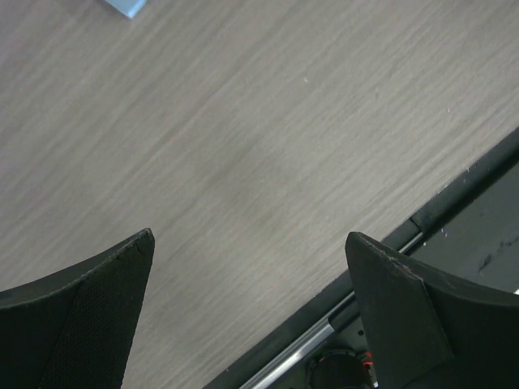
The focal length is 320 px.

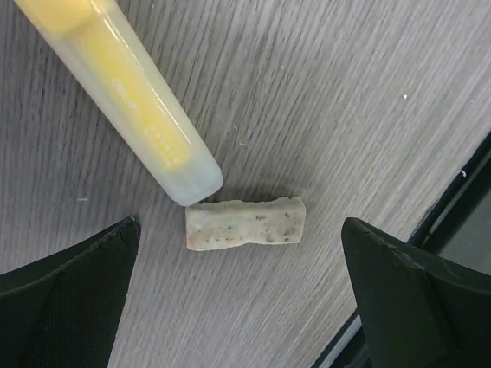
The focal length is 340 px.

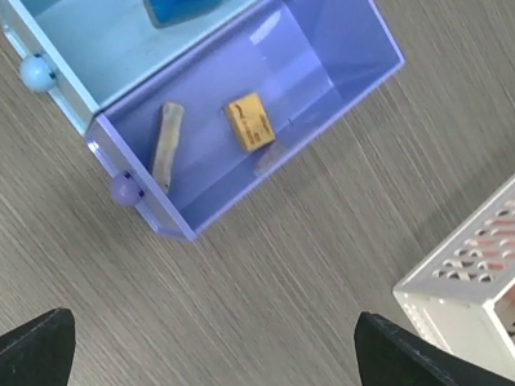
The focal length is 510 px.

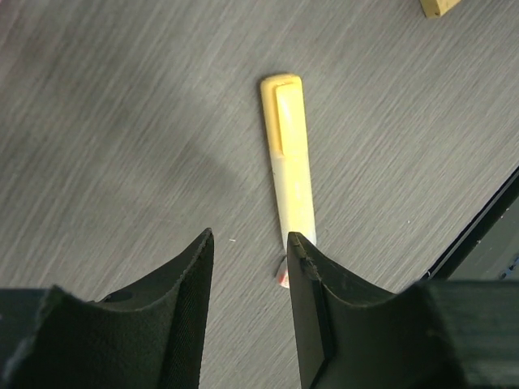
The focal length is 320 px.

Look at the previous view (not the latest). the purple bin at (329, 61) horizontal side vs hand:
right
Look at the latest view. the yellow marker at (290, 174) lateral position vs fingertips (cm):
2.2 to the right
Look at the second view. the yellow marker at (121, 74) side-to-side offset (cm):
3.7 to the left
